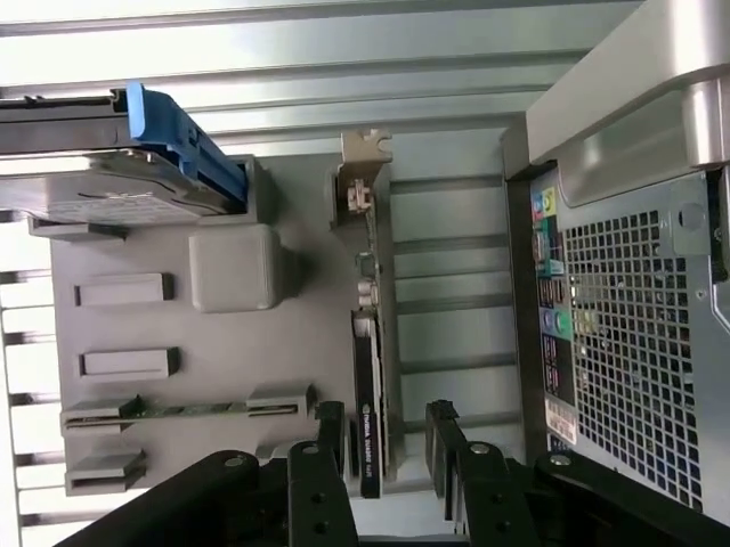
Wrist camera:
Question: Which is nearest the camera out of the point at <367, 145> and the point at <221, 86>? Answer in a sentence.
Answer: Of the two, the point at <367, 145> and the point at <221, 86>, the one nearest the camera is the point at <367, 145>.

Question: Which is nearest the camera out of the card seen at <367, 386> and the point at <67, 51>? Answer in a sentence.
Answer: Of the two, the card seen at <367, 386> and the point at <67, 51>, the one nearest the camera is the card seen at <367, 386>.

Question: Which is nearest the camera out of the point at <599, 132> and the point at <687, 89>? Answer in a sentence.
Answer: Of the two, the point at <599, 132> and the point at <687, 89>, the one nearest the camera is the point at <687, 89>.

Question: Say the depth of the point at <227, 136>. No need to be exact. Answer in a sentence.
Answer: The depth of the point at <227, 136> is 29 cm.

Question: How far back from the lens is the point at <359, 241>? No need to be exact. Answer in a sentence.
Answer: From the lens, the point at <359, 241> is about 29 cm away.

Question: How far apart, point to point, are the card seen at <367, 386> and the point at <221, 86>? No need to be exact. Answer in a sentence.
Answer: The Euclidean distance from the card seen at <367, 386> to the point at <221, 86> measures 22 cm.

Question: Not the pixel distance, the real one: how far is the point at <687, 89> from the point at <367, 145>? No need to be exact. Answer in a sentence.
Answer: The 3D distance between the point at <687, 89> and the point at <367, 145> comes to 10 cm.

